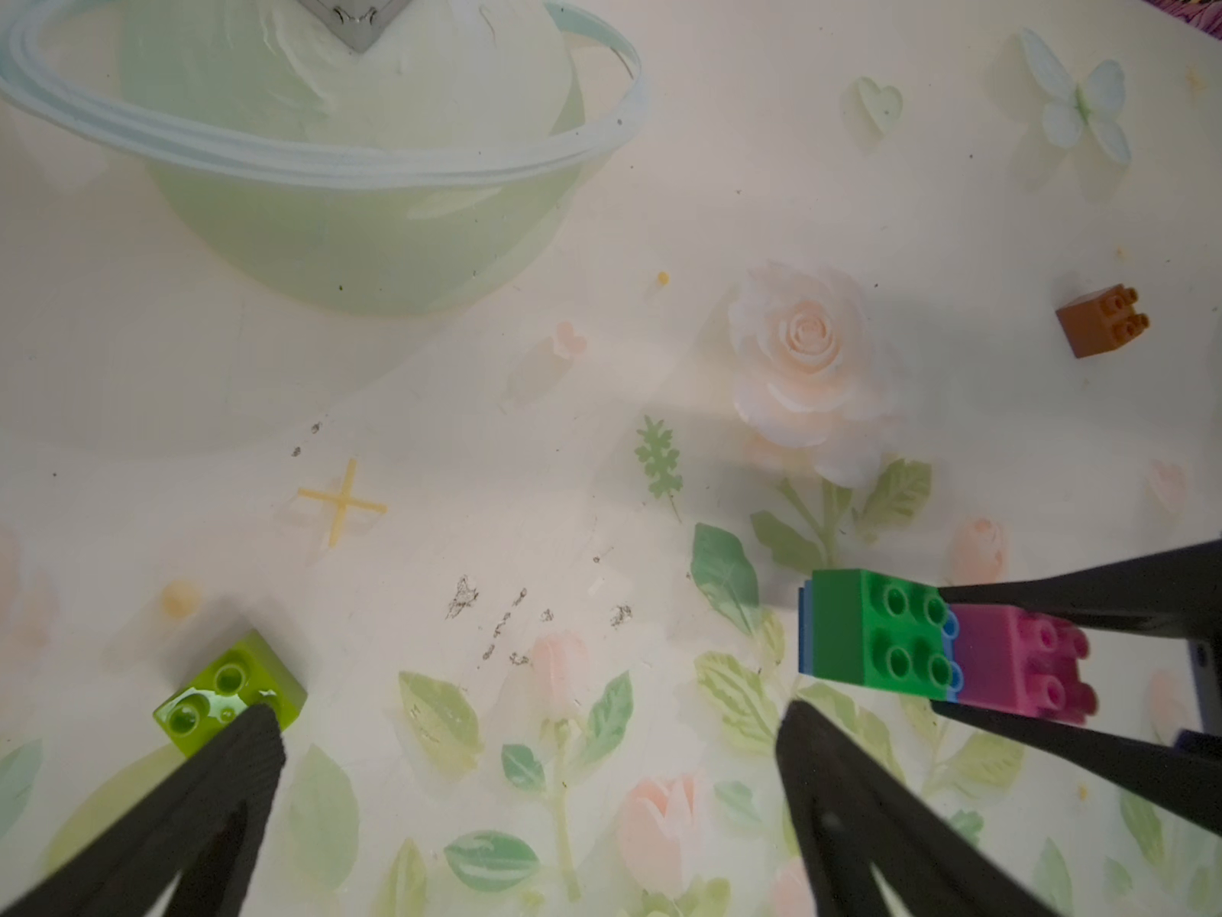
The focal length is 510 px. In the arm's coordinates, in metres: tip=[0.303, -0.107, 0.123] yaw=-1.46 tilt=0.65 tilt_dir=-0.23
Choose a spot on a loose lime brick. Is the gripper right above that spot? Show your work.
Loose lime brick: pixel (231, 689)
Spot straight below the gripper: (464, 617)
Offset right in the image ~ -0.078 m
Offset up in the image ~ -0.014 m
Image right, in the arm's axes = (cos(yaw), sin(yaw)) = (cos(-1.46), sin(-1.46)) = (0.111, -0.994)
Image up, in the arm's axes = (-sin(yaw), cos(yaw)) = (0.994, 0.111)
Move = offset right * image right + offset up * image up = -0.078 * (0.111, -0.994) + (-0.014) * (0.994, 0.111) = (-0.023, 0.076) m
Target = tip + move = (0.303, -0.107) + (-0.023, 0.076) = (0.280, -0.031) m
Distance to move = sqrt((-0.023)**2 + 0.076**2) = 0.079 m
Lined up (within 0.02 m)? 0.079 >= 0.02, so no
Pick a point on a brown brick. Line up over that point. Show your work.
Brown brick: pixel (1101, 319)
Spot straight below the gripper: (464, 617)
Offset right in the image ~ 0.386 m
Offset up in the image ~ 0.147 m
Image right, in the arm's axes = (cos(yaw), sin(yaw)) = (cos(-1.46), sin(-1.46)) = (0.111, -0.994)
Image up, in the arm's axes = (-sin(yaw), cos(yaw)) = (0.994, 0.111)
Move = offset right * image right + offset up * image up = 0.386 * (0.111, -0.994) + 0.147 * (0.994, 0.111) = (0.189, -0.367) m
Target = tip + move = (0.303, -0.107) + (0.189, -0.367) = (0.492, -0.474) m
Distance to move = sqrt(0.189**2 + (-0.367)**2) = 0.413 m
Already lined up (within 0.02 m)? 0.413 >= 0.02, so no
